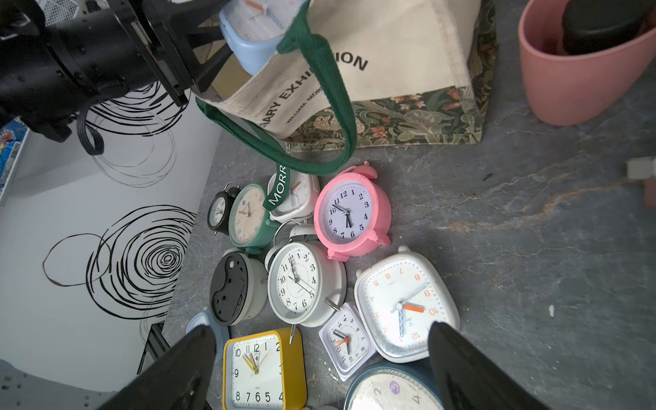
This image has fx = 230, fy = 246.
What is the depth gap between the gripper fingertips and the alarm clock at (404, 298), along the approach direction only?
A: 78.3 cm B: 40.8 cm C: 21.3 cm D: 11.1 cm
D: 11.1 cm

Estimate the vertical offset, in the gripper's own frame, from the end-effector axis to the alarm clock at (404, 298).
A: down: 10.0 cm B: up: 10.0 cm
A: down: 10.0 cm

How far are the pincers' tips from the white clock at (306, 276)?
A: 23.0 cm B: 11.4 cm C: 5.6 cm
A: 23.0 cm

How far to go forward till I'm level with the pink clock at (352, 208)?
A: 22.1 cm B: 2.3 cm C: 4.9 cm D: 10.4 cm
A: 22.1 cm

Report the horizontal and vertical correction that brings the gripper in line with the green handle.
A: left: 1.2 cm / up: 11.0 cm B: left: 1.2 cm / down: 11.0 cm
A: left: 1.2 cm / up: 11.0 cm

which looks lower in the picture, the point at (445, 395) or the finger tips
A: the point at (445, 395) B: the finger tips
A: the point at (445, 395)

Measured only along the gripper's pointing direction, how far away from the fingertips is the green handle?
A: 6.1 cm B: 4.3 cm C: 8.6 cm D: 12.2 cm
D: 12.2 cm

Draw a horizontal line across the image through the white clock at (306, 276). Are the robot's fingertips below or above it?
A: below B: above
A: below

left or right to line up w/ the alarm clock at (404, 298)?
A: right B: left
A: right

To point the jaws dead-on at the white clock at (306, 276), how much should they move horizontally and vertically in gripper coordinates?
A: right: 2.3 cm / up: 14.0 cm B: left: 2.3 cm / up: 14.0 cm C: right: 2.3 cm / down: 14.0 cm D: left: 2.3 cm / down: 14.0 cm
D: left: 2.3 cm / down: 14.0 cm

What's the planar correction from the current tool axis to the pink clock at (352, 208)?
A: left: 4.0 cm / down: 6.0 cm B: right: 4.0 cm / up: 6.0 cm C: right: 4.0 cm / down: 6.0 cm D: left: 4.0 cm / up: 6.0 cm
C: right: 4.0 cm / down: 6.0 cm

